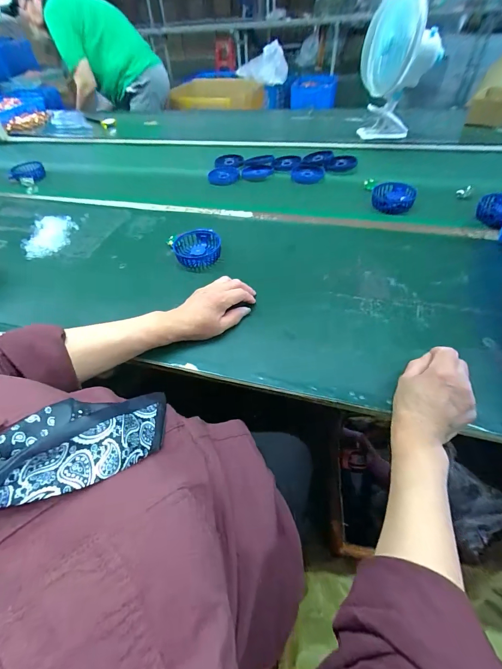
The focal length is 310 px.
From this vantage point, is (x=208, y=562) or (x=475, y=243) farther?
(x=475, y=243)

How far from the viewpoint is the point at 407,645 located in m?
0.218

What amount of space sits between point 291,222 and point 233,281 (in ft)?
0.829

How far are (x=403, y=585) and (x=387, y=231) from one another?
572 millimetres

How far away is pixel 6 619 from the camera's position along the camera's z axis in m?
0.134

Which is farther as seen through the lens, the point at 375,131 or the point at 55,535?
the point at 375,131

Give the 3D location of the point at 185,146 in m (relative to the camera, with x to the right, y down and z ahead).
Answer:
(-0.217, -0.619, 1.008)

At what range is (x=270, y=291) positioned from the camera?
0.532 metres

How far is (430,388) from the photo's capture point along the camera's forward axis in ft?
1.142

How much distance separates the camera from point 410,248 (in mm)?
593

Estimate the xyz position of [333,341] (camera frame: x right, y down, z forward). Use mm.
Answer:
(119, 9, 458)

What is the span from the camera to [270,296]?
1.715ft

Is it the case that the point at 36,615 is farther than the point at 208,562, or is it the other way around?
the point at 208,562

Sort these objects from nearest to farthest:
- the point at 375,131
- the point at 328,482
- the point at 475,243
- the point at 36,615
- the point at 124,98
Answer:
the point at 36,615 → the point at 475,243 → the point at 328,482 → the point at 375,131 → the point at 124,98

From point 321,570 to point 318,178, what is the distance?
0.931 m

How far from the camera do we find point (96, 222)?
70.0 centimetres

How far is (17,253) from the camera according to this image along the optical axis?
0.642 m

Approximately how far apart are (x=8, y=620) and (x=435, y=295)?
577 millimetres

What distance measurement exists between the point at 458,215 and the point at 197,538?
782 millimetres

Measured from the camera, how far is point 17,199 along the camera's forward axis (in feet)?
2.605

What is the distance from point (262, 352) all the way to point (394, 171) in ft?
2.280

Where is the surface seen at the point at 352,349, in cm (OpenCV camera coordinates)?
(14.4, 2.0, 44.7)

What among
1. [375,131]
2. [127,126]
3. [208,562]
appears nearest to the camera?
[208,562]
